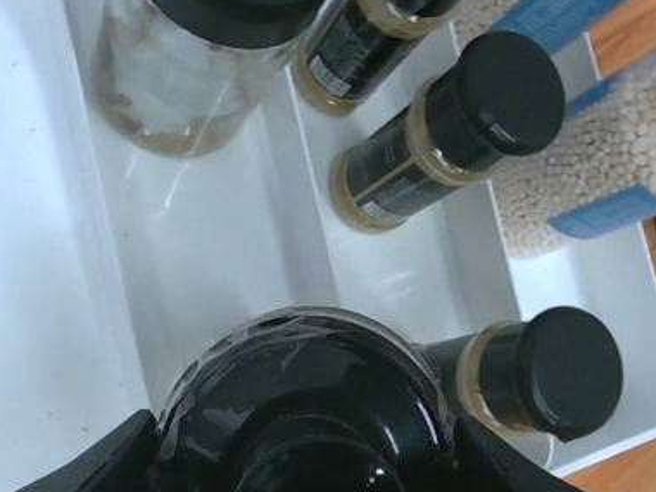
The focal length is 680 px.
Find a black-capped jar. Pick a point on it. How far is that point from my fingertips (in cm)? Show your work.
Where the fingertips would meet: at (305, 438), depth ≈ 14.9 cm
Black-capped jar: at (304, 473), depth ≈ 10.4 cm
Ahead = object depth - fingertip depth = 10.4 - 14.9 = -4.5 cm
Right of the fingertips ≈ 0.0 cm
Down from the fingertips ≈ -0.1 cm
Straight-line distance = √(ahead² + right² + down²) = √((-4.5)² + 0.0² + (-0.1)²) = 4.5 cm
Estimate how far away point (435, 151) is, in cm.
22.9
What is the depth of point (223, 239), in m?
0.279
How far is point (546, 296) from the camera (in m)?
0.342
